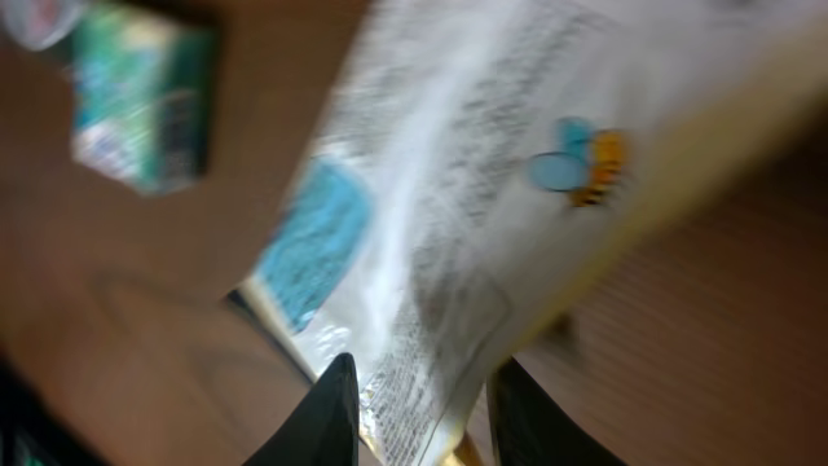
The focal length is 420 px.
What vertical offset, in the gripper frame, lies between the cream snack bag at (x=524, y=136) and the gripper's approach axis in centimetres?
A correction of 4.0cm up.
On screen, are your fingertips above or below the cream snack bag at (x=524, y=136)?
The fingertips appear below the cream snack bag at (x=524, y=136) in the image.
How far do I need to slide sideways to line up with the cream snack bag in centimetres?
Roughly 4.0cm right.
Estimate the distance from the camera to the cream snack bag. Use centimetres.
Depth: 14.9cm.
